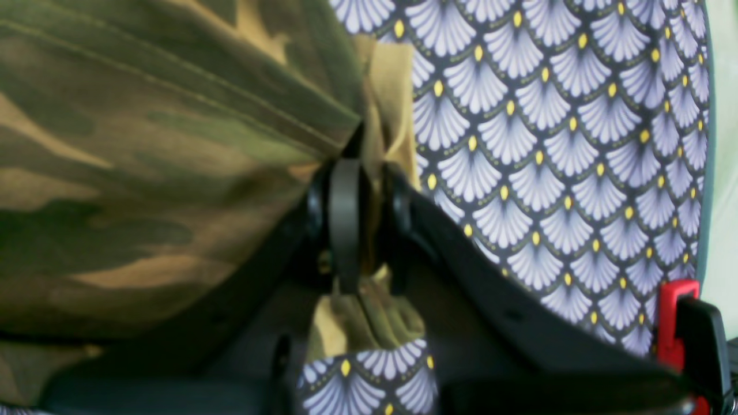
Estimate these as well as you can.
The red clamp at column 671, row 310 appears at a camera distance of 0.19 meters.
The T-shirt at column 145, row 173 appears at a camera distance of 0.10 meters.
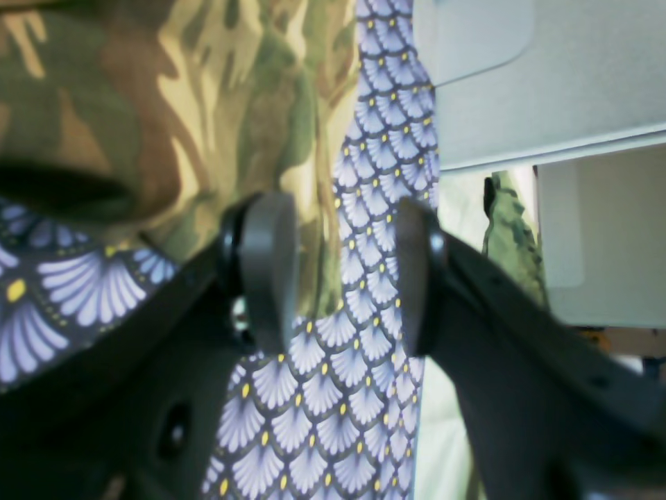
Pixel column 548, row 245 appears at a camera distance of 1.13 meters.
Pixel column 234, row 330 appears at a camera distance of 0.09 meters.
